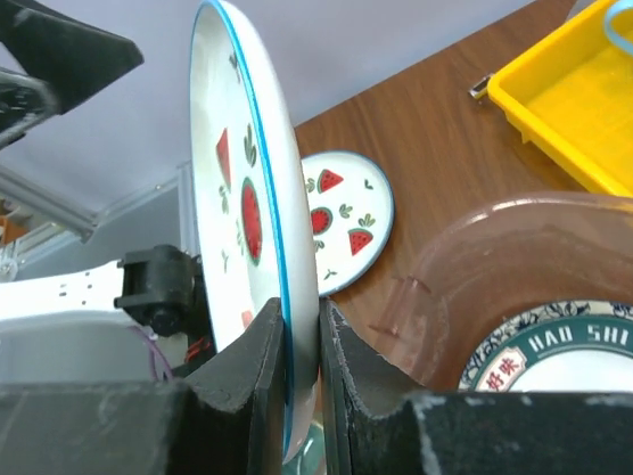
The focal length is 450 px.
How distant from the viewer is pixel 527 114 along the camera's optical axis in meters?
0.452

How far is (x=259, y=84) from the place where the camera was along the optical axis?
128 mm

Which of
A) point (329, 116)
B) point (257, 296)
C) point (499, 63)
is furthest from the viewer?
point (329, 116)

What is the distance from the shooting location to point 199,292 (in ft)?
1.759

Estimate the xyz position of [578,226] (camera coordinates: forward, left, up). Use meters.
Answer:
(0.311, -0.182, 0.008)

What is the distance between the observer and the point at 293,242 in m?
0.119

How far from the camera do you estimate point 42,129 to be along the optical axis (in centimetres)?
64.1

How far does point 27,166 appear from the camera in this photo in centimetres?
69.0

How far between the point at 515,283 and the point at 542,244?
0.246 ft

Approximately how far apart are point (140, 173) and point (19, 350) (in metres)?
0.373

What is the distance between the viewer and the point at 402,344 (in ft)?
1.068

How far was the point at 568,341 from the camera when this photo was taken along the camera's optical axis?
379 millimetres

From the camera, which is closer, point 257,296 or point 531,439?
point 531,439

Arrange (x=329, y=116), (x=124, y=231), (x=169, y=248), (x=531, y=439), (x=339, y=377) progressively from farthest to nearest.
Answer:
(x=124, y=231) > (x=329, y=116) > (x=169, y=248) > (x=339, y=377) > (x=531, y=439)

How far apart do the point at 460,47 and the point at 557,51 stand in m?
0.146

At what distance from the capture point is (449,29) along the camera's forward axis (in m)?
0.618

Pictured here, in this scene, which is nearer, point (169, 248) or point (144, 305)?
point (144, 305)

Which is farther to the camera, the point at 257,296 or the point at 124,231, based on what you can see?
the point at 124,231

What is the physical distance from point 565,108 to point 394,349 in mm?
360

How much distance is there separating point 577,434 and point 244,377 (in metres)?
0.059

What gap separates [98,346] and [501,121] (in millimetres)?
642

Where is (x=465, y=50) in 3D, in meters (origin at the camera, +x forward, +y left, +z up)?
(0.599, -0.196, 0.246)

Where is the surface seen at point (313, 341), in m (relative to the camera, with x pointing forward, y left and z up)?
(0.120, 0.001, -0.028)
